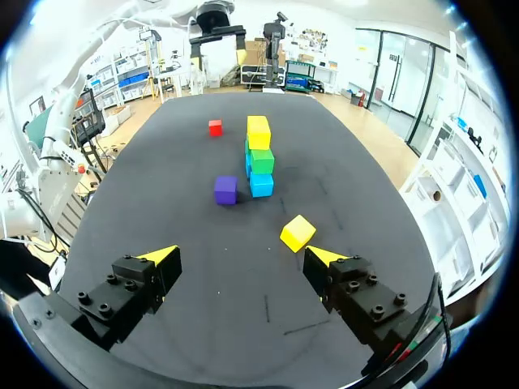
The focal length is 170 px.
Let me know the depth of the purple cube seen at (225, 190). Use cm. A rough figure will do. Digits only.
24
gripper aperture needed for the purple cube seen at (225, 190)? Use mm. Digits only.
31
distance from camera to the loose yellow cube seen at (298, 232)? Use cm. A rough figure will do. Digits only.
19
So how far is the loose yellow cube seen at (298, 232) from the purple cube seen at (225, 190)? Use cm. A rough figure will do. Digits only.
11
